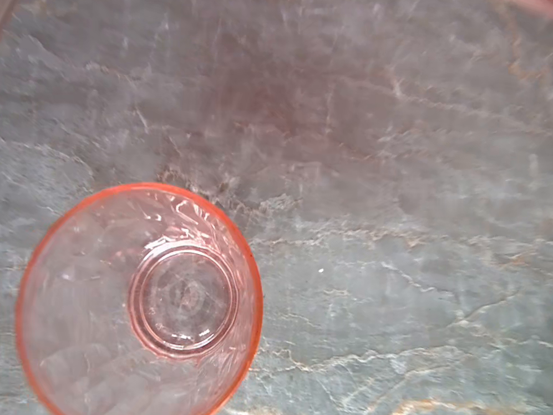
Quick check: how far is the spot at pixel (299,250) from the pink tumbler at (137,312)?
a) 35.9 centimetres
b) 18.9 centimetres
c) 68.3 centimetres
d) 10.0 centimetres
d)
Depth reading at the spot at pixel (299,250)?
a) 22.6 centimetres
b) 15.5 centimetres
a)
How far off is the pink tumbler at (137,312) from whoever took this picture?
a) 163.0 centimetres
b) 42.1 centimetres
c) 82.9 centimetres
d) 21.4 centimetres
d)
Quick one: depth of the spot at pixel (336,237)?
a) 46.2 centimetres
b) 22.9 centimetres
b)
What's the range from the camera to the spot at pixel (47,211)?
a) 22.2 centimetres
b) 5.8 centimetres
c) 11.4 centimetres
a)
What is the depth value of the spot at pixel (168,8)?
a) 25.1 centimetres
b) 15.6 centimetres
a)
